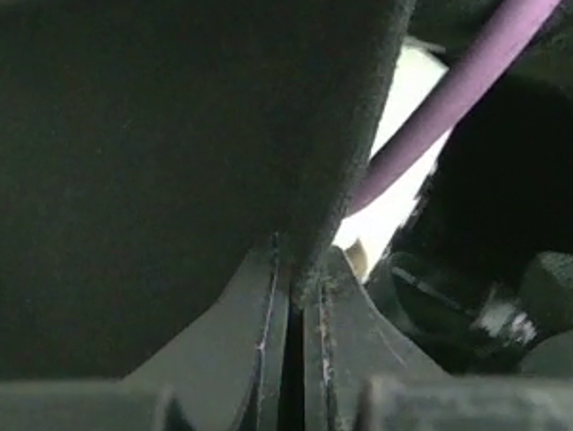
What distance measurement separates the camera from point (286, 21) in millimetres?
136

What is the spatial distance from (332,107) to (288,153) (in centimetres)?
1.4

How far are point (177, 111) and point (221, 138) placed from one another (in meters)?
0.015

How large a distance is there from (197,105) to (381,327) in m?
0.075

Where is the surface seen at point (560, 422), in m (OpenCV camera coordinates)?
(0.011, 0.008, 0.034)

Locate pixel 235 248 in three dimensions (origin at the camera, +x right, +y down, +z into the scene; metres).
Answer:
(-0.009, 0.006, 0.154)

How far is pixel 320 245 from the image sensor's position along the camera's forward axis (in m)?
0.128

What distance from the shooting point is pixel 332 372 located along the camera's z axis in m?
0.086

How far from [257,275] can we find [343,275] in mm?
13

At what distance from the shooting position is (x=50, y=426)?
3.8 cm

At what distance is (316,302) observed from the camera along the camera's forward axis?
0.116 metres

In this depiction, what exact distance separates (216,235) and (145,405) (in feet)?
0.387

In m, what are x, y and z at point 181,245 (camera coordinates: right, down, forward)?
(-0.021, 0.006, 0.167)

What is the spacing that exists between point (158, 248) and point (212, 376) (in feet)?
0.297

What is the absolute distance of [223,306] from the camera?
110 millimetres

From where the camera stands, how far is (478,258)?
0.795ft

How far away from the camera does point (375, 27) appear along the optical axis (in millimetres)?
120

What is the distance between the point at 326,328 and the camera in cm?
10.1
